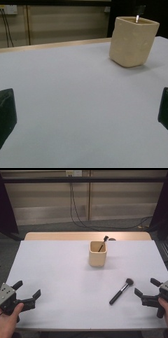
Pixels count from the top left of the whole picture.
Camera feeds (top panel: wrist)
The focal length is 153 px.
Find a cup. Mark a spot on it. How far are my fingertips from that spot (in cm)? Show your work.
Where the fingertips would meet: at (85, 94), depth ~ 11.4 cm
Cup: at (133, 41), depth ~ 34.3 cm
Forward = object depth - fingertip depth = 34.3 - 11.4 = 22.9 cm
Right of the fingertips ~ 12.9 cm
Down from the fingertips ~ -10.4 cm
Total distance = sqrt(forward**2 + right**2 + down**2) = sqrt(22.9**2 + 12.9**2 + (-10.4)**2) = 28.3 cm
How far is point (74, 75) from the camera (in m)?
0.339
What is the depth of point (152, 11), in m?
1.084
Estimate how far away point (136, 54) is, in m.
0.363
